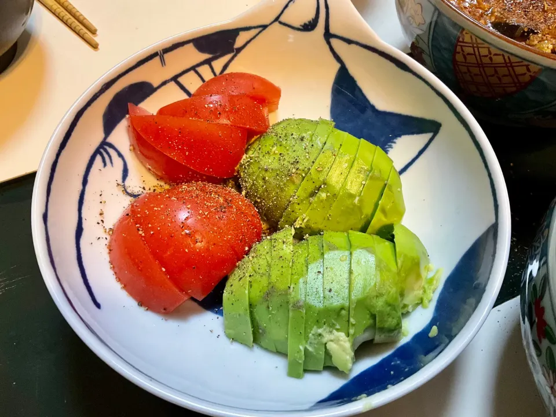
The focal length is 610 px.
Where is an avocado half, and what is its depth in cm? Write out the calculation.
Pixel: (325, 294)
Endpoints: (225, 315), (438, 273)
Apparent span = sqrt((438 - 225)^2 + (315 - 273)^2) = 217 px
True span: about 9.1 cm
Distance from the camera = focal length * true span / apparent span = 610 * 9.1 / 217 = 25.6 cm
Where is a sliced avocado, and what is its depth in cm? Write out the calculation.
Pixel: (297, 310)
Endpoints: (295, 377), (302, 241)
Apparent span = sqrt((302 - 295)^2 + (377 - 241)^2) = 136 px
True span: about 5.6 cm
Distance from the camera = focal length * true span / apparent span = 610 * 5.6 / 136 = 25.1 cm
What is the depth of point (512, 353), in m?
0.276
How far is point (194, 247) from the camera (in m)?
0.267
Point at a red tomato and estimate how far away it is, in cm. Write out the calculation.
Pixel: (197, 232)
Endpoints: (131, 215), (251, 245)
Apparent span = sqrt((251 - 131)^2 + (245 - 215)^2) = 124 px
True span: about 5.5 cm
Distance from the camera = focal length * true span / apparent span = 610 * 5.5 / 124 = 27.1 cm
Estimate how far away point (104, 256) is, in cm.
28.0
